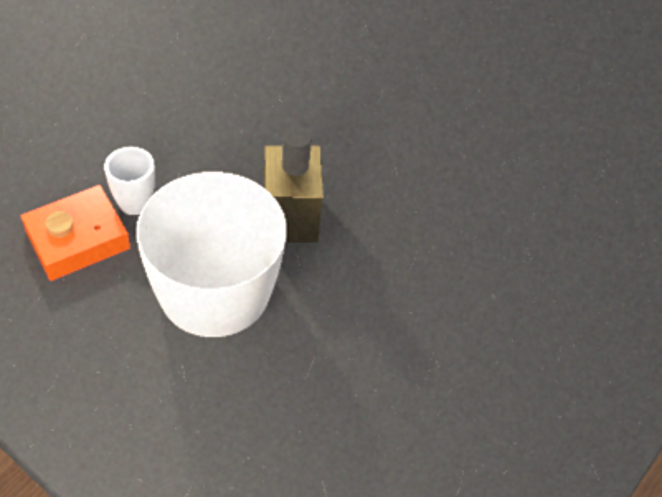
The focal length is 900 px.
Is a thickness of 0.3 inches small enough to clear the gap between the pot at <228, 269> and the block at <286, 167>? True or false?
True.
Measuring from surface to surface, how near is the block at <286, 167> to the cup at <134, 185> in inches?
About 4.7 inches.
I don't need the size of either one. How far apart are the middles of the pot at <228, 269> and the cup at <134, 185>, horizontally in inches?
About 5.8 inches.
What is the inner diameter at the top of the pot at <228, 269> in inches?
About 5.5 inches.
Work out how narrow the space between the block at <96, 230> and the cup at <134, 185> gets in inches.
About 0.3 inches.
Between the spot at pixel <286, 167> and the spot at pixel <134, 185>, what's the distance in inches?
About 6.3 inches.
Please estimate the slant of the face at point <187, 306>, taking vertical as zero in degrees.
About 6°.
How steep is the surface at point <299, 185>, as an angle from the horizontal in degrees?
About 0°.
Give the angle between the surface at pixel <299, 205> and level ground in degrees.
About 89°.
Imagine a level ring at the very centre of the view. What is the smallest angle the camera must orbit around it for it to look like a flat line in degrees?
About 53°.
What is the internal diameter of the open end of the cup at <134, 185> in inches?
About 1.8 inches.
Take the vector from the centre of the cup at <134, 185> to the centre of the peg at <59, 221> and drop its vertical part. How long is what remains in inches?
About 3.6 inches.
